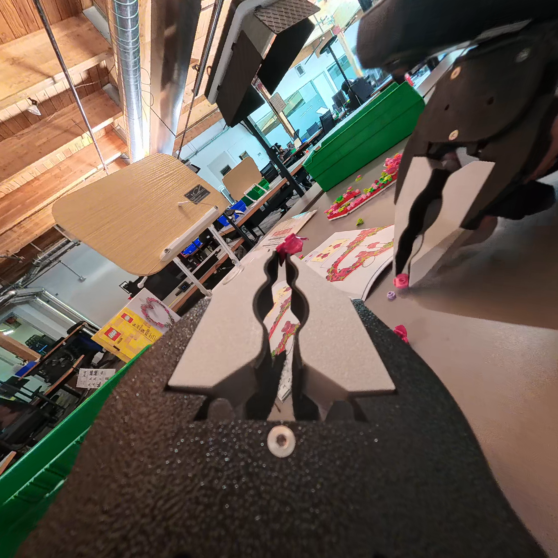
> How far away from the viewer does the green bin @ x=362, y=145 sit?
586 millimetres.
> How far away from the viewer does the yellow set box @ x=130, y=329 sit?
427 millimetres.
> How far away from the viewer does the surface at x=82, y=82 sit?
3336 millimetres.
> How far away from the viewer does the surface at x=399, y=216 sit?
208 millimetres.
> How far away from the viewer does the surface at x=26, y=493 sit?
266 millimetres.
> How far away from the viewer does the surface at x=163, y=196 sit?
585 millimetres.
